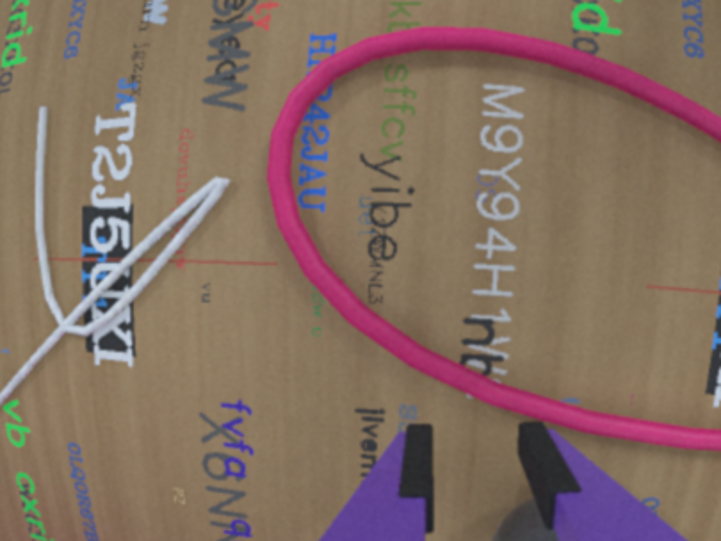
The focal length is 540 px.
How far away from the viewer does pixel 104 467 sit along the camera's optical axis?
17.1 centimetres

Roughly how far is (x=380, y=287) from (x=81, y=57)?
130mm

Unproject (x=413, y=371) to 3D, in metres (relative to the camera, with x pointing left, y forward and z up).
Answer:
(-0.015, 0.149, -0.028)

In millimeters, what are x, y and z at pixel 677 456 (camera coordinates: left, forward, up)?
(-96, 137, -55)

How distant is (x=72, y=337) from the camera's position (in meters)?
0.168

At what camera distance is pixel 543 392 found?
14.3 cm

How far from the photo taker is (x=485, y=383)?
5.51 inches

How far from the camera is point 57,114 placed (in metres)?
0.164

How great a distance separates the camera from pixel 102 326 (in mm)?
166

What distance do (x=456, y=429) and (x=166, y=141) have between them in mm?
122

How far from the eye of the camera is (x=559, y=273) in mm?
140

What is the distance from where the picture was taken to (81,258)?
0.165 m

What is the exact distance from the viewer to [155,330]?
162 millimetres

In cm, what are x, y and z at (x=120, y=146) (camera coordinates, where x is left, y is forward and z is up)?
(7.7, 16.0, 4.0)
